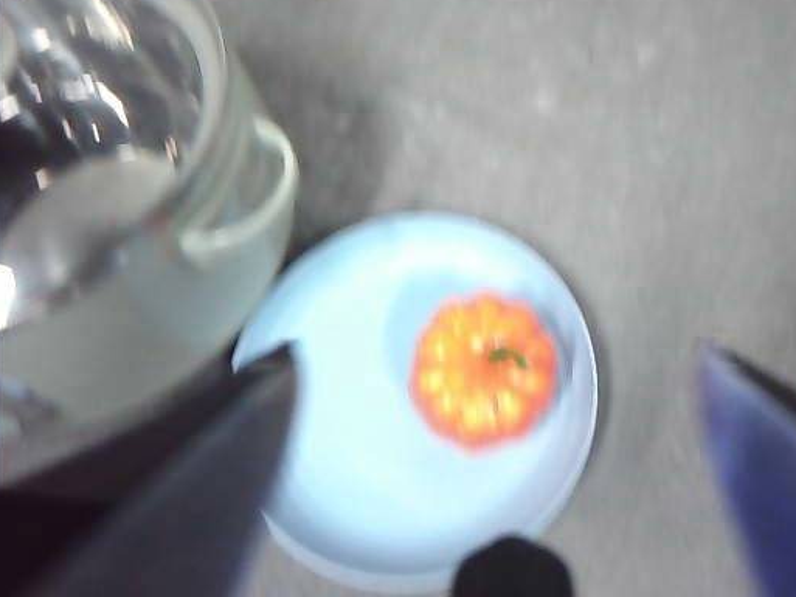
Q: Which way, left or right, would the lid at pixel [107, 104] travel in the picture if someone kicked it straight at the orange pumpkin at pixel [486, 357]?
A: right
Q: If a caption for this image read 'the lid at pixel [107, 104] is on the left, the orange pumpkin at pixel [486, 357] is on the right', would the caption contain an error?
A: no
